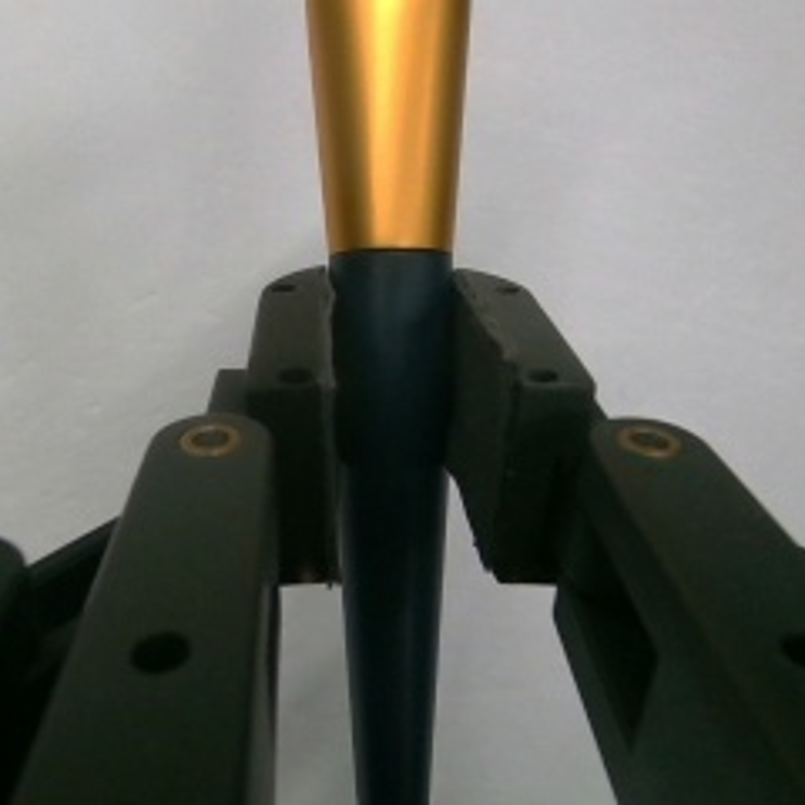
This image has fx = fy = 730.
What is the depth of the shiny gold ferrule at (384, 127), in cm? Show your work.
Physical size ≈ 1.8 cm
Endpoints: (316, 127), (461, 127)
Apparent size = 461 − 316 = 145 px
Depth = focal length × physical size ÷ apparent size = 730 × 1.8 ÷ 145 = 9.1 cm
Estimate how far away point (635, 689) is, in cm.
6.8
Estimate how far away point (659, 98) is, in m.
0.205
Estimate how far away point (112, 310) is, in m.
0.172
